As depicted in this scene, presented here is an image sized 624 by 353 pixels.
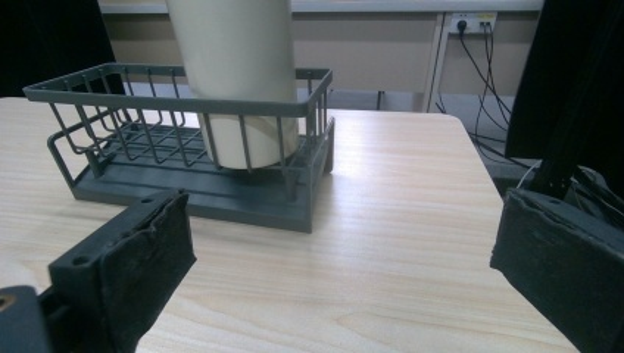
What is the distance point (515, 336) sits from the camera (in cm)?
17.8

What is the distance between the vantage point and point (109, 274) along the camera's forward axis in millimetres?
57

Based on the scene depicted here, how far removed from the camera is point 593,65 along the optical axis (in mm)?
1004

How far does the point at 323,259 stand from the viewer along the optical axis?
0.753 ft

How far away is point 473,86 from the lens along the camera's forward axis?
4.798 feet

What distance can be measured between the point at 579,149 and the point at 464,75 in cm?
54.7

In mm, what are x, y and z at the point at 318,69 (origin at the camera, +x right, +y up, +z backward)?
(6, 90, -271)

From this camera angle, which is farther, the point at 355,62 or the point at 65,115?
the point at 355,62

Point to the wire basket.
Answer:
[190, 147]

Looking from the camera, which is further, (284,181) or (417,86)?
(417,86)

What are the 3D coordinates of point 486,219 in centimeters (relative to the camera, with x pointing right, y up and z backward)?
(14.4, -3.6, -26.2)

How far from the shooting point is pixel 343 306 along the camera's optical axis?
0.197 meters

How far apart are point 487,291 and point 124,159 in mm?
327

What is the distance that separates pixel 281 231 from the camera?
255mm

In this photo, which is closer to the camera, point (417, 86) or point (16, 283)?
point (16, 283)

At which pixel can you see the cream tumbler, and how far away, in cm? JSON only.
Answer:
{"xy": [234, 81], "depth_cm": 20.9}

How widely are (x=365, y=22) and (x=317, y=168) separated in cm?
136.8

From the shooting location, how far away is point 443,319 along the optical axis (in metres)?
0.188

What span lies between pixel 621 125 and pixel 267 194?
1418 millimetres
